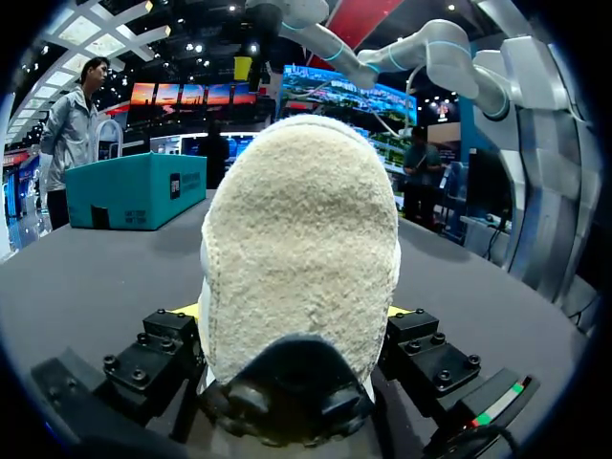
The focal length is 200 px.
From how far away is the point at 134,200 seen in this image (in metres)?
0.27

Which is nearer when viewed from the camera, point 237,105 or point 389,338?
point 389,338

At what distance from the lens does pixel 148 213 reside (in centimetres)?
28.8

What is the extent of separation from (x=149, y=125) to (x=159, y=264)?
6.06 m

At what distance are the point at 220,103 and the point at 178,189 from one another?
5.09 metres

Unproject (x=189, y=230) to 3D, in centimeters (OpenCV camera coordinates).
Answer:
(-19.4, 0.3, 32.0)

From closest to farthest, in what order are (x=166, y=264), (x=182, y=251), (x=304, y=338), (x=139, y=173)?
(x=304, y=338)
(x=166, y=264)
(x=182, y=251)
(x=139, y=173)

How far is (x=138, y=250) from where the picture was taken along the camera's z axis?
0.22m

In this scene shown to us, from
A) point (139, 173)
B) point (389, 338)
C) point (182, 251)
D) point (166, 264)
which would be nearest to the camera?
point (389, 338)

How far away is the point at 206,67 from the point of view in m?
3.60

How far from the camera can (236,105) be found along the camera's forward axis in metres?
4.18

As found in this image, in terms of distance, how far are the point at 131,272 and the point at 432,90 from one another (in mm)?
5381

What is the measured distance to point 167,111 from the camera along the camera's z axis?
3835 mm

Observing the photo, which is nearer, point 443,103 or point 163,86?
point 443,103

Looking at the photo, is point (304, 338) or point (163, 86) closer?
point (304, 338)

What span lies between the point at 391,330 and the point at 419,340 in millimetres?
13

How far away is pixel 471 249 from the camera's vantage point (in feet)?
2.81

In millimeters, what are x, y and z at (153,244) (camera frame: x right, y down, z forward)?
(-223, 23, 250)

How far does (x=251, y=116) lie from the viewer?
14.227 ft

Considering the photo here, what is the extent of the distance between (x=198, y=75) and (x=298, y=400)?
6069 millimetres

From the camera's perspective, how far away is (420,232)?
408 mm

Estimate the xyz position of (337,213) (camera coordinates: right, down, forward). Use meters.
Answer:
(0.009, -0.004, 0.046)

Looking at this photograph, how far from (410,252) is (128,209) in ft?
1.65
